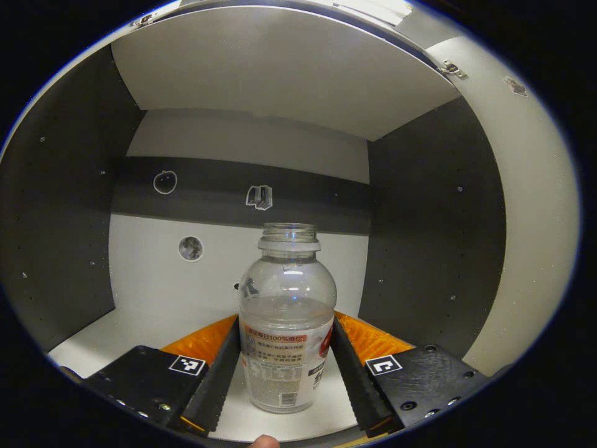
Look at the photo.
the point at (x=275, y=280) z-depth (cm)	10
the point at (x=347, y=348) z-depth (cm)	9
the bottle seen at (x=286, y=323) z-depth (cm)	9
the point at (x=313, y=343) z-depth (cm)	10
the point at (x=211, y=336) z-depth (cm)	10
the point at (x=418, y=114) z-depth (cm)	24
